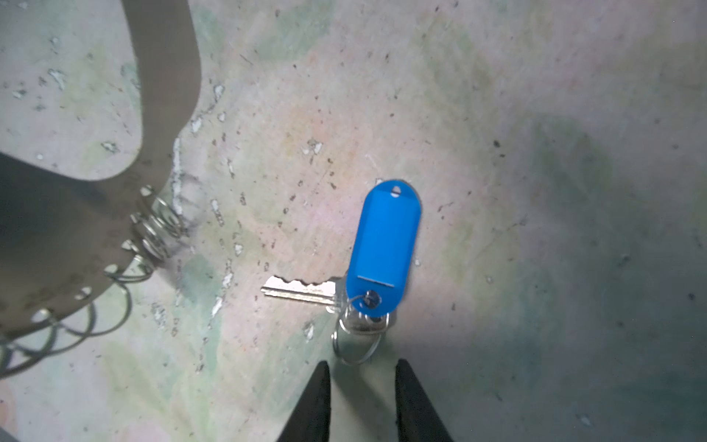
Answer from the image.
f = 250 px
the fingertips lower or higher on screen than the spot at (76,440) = higher
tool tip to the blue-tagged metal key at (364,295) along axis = 0.5 in
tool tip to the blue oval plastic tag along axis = 0.7 in
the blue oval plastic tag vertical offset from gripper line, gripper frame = up 1.6 in
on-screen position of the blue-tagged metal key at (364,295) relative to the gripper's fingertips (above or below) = above
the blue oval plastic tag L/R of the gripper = right
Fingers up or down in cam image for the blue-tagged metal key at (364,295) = up
